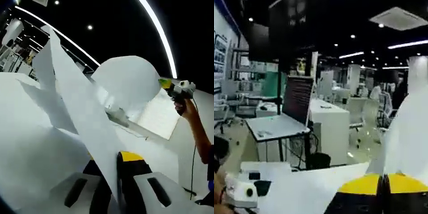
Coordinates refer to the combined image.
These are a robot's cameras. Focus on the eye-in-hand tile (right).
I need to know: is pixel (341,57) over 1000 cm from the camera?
no
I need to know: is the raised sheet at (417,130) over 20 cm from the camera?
no
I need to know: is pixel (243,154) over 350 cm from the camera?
no
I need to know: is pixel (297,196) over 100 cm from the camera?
no
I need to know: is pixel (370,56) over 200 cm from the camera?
yes
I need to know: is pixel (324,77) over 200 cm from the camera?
yes
